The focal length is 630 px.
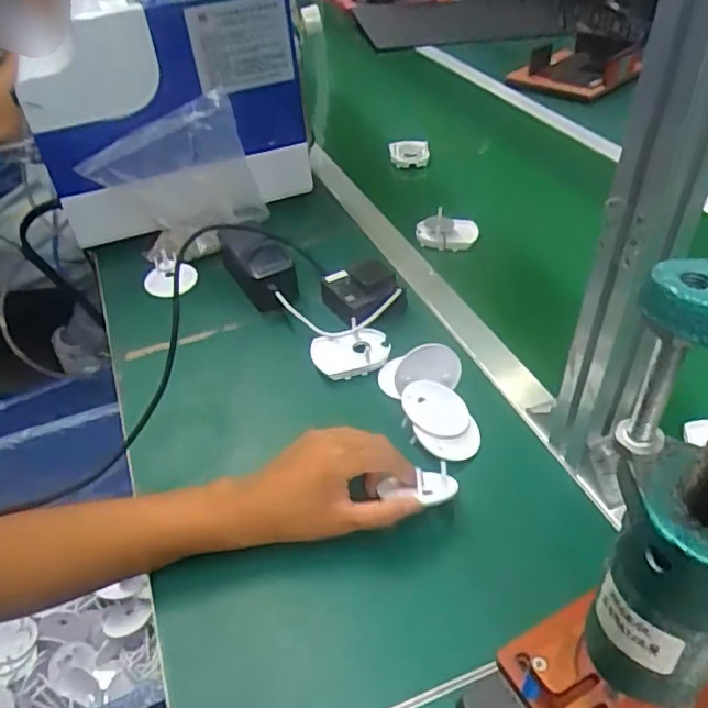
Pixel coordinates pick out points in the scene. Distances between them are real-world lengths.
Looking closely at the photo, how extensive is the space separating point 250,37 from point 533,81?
0.624 metres

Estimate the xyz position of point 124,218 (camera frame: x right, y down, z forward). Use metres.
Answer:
(-0.285, -0.169, 0.788)

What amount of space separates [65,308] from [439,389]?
1.053m

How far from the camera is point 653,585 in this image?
0.659 feet

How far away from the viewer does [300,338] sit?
0.676m

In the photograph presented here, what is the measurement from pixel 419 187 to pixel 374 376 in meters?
0.440

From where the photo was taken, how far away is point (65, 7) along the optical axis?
0.678 m

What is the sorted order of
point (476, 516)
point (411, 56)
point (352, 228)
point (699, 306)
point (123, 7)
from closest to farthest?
point (699, 306) < point (476, 516) < point (123, 7) < point (352, 228) < point (411, 56)

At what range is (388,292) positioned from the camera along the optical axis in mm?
673

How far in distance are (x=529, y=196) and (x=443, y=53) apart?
2.197 feet

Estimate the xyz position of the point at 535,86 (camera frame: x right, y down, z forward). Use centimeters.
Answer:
(32.5, -47.8, 113.1)

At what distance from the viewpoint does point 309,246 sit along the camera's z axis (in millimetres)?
844

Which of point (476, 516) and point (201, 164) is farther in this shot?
point (201, 164)

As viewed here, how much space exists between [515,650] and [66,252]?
107.8 cm

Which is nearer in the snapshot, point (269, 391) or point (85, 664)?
point (269, 391)

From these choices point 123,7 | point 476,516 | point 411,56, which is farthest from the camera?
point 411,56

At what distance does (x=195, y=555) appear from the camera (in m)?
0.480

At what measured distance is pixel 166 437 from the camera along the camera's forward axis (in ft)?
1.852

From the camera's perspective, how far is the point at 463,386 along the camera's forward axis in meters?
0.602

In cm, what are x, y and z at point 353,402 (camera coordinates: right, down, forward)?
(-0.1, 4.7, 60.8)

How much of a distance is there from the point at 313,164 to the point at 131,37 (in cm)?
34.9

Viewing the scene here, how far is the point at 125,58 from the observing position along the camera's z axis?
69.4 centimetres
